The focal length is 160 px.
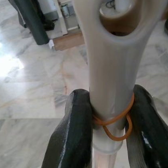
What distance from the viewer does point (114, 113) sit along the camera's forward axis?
0.243ft

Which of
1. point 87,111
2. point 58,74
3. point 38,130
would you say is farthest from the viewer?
point 58,74

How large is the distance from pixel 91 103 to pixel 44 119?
0.938m

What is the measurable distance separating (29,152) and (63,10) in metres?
1.298

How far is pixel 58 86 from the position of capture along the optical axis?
3.631ft

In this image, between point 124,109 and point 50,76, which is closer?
point 124,109

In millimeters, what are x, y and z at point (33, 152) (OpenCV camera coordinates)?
(-262, 359, 862)

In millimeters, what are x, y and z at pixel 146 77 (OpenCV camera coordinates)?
(395, -41, 1003)

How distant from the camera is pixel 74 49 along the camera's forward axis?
132.0cm

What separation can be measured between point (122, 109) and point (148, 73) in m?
1.031

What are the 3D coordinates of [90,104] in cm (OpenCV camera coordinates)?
(0.3, 1.0, 7.6)

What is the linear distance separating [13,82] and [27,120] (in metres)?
0.370

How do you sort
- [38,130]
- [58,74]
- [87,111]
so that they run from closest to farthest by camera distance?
1. [87,111]
2. [38,130]
3. [58,74]

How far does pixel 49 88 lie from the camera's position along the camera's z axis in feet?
3.646

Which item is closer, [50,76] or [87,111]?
[87,111]

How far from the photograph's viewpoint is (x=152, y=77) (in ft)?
3.260

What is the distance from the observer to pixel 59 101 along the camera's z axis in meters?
1.022

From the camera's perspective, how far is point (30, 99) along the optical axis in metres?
1.081

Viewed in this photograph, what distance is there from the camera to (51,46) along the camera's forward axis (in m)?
1.322

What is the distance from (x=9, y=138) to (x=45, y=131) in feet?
0.674

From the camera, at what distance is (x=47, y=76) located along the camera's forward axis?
1187mm

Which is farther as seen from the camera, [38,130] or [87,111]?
[38,130]

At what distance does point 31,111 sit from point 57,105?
0.168 metres
